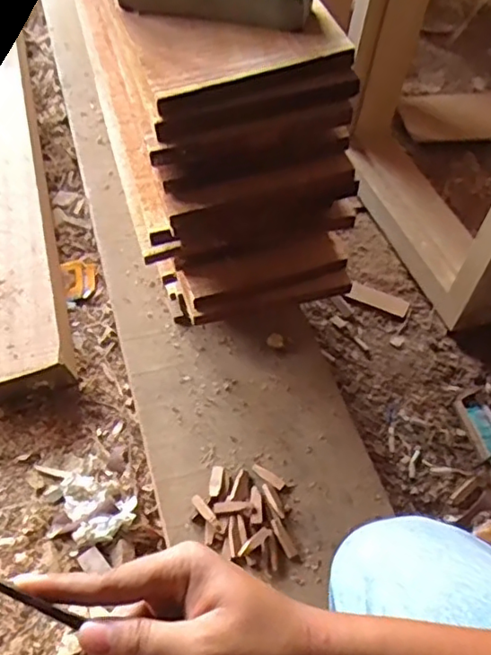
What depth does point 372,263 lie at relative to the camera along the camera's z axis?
102.7 cm

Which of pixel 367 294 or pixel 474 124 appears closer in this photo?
pixel 367 294

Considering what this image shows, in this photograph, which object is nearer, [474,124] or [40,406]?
[40,406]

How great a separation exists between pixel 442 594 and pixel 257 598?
0.18 metres

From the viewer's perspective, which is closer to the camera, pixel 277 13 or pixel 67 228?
pixel 277 13

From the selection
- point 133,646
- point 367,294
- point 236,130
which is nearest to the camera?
point 133,646

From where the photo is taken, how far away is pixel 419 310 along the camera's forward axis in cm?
95.9

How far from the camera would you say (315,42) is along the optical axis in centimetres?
59.1

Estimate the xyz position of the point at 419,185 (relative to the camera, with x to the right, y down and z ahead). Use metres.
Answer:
(0.302, -0.246, 1.068)

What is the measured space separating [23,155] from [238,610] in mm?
991

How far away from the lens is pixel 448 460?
2.657ft

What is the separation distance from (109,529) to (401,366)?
471mm

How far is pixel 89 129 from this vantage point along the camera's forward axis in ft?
3.79

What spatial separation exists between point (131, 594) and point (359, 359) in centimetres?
65.7

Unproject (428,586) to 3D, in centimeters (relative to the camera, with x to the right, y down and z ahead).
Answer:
(12.7, 18.0, 41.0)

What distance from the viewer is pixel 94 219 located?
104.3cm

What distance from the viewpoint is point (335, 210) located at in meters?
0.68

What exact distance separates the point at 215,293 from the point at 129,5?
1.008 ft

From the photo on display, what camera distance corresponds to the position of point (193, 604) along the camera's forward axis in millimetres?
288

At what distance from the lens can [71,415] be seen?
85.2 centimetres

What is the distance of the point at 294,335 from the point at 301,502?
25.5 cm

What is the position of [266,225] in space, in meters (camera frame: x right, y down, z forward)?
(0.023, -0.113, 0.682)

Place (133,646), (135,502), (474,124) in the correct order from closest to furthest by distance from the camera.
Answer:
(133,646)
(135,502)
(474,124)
